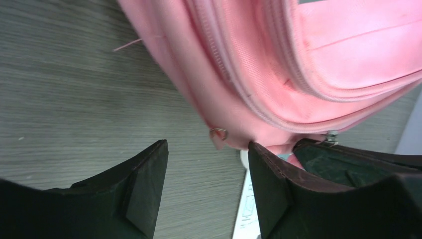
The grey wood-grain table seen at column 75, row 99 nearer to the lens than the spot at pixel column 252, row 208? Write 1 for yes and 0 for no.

1

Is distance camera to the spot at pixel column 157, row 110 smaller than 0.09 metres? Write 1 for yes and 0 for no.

0

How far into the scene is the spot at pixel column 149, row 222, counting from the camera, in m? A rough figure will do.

Depth: 0.11 metres.

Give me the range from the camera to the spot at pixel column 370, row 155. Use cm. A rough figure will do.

The camera is 15 centimetres from the spot at pixel column 370, row 155.

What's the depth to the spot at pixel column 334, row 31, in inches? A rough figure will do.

The spot at pixel column 334, row 31 sits about 4 inches away.

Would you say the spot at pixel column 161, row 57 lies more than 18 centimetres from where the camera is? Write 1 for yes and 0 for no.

0

